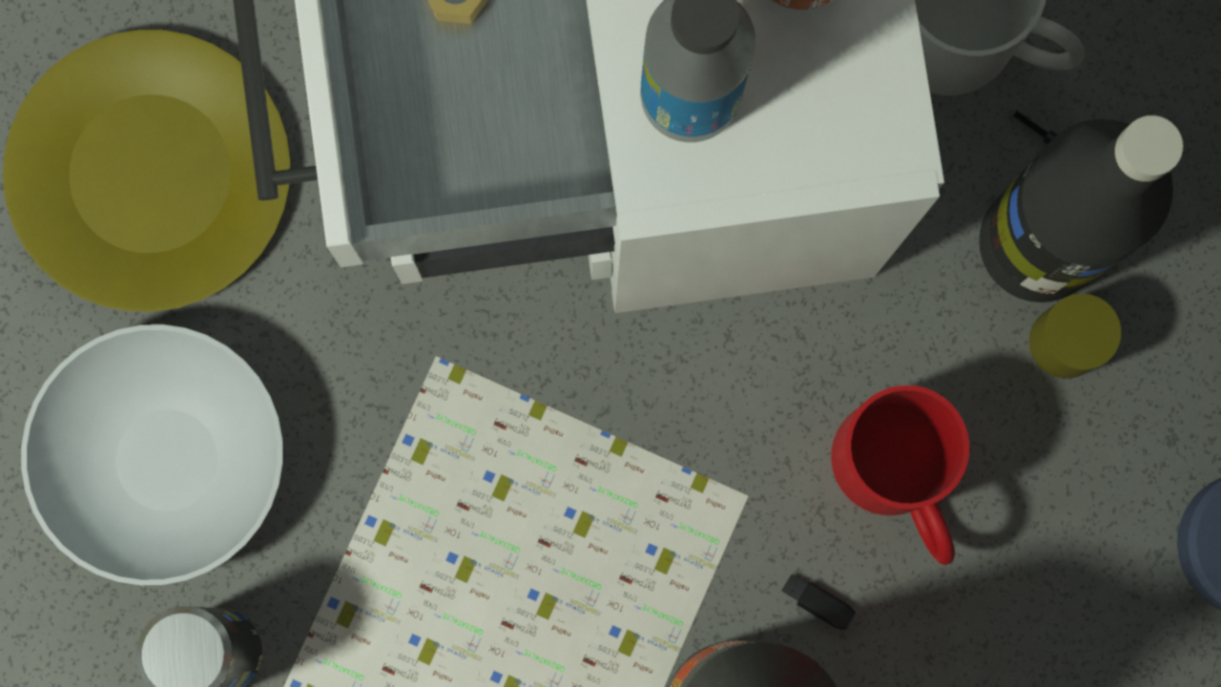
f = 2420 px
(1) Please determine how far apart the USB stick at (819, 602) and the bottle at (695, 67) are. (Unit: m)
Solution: As the crow flies, the USB stick at (819, 602) to the bottle at (695, 67) is 0.47m.
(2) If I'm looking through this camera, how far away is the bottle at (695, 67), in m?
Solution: The estimated depth of the bottle at (695, 67) from the camera is 1.09m.
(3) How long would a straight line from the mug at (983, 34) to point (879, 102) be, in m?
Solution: The segment joining the mug at (983, 34) and point (879, 102) has a length of 0.31m.
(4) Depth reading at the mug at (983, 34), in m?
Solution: The distance between the lens and the mug at (983, 34) is 1.51m.
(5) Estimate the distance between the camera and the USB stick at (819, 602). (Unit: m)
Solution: The range from the camera to the USB stick at (819, 602) is 1.46m.
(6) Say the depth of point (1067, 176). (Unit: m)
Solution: Point (1067, 176) sits 1.29m from the camera.
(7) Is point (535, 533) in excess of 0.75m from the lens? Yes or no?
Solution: yes
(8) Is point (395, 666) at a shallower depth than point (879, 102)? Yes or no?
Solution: no
